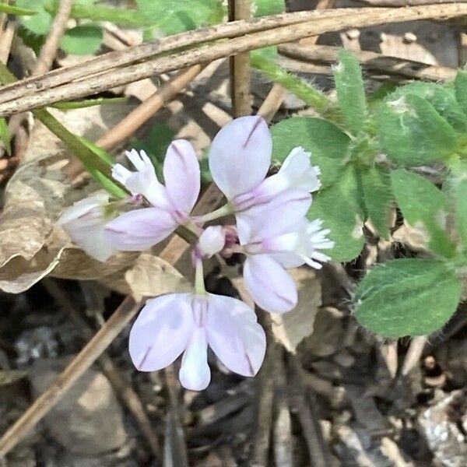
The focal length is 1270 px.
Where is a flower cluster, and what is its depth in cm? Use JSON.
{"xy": [250, 237], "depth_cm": 10.8}
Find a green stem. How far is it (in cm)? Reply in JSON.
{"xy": [295, 86], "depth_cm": 13.4}
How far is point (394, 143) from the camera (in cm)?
12.1
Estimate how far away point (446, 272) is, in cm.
12.0
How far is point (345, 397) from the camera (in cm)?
15.5
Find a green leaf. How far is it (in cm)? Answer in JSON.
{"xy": [407, 297], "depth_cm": 12.0}
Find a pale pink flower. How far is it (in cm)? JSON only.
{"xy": [196, 335], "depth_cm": 11.1}
